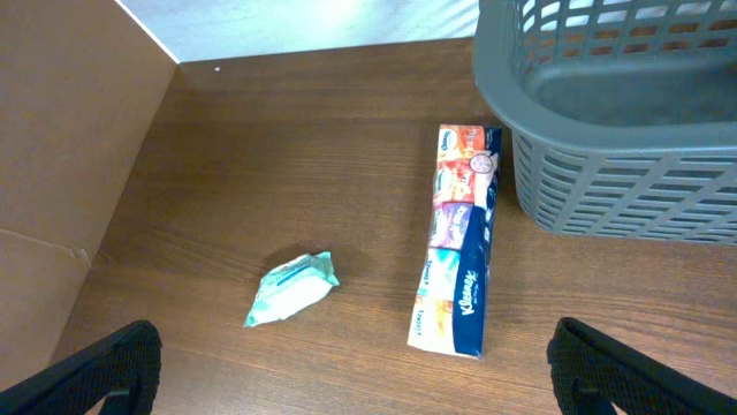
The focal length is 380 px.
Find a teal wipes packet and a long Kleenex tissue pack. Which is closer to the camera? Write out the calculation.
Teal wipes packet: pixel (297, 283), depth: about 45.0 cm
Long Kleenex tissue pack: pixel (446, 327), depth: about 37.8 cm
Depths: 37.8 < 45.0
Closer: long Kleenex tissue pack
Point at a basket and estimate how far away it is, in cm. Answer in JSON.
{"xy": [605, 74], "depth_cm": 46.3}
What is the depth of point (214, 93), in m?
0.70
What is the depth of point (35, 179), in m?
0.54
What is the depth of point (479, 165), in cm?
43.1
